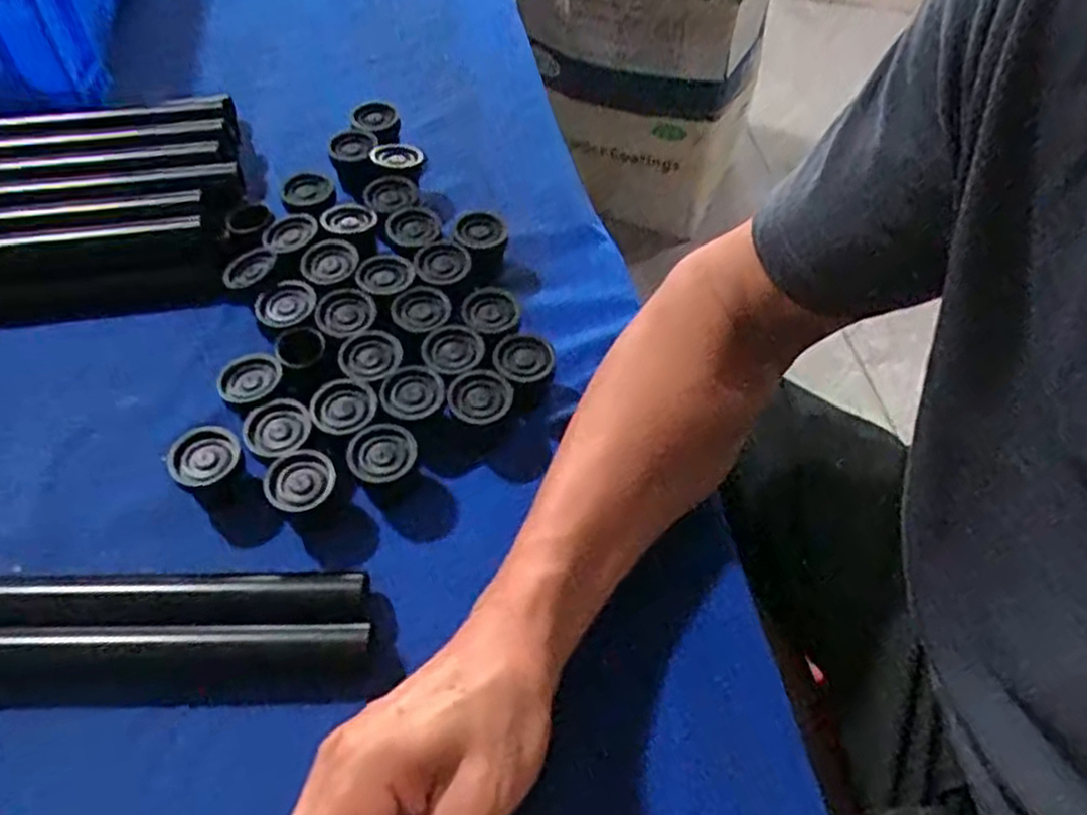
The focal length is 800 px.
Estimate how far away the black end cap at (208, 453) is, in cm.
42.4
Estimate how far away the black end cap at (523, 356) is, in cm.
46.1
